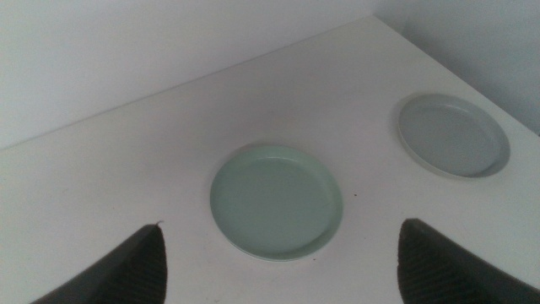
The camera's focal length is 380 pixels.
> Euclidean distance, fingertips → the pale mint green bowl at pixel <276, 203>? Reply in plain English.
About 42.1 cm from the pale mint green bowl at pixel <276, 203>.
